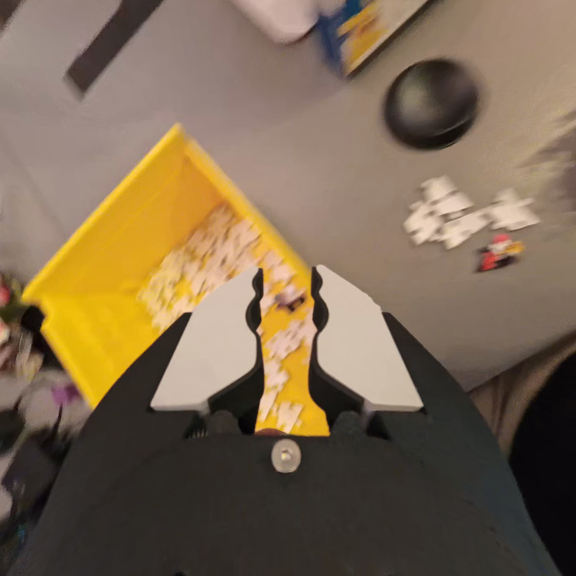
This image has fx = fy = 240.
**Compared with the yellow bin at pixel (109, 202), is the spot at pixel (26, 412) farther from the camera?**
Yes

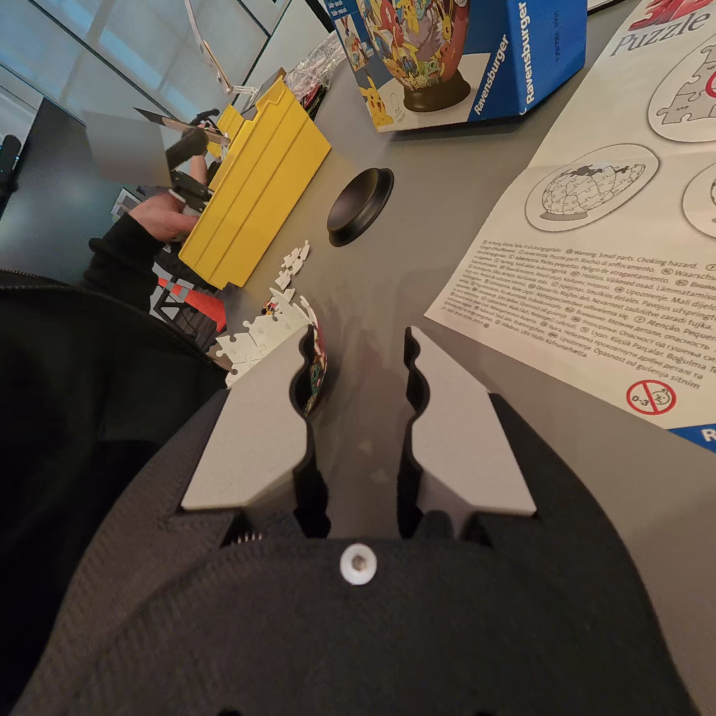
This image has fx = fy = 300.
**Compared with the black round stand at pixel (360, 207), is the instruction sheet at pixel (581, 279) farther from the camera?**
No

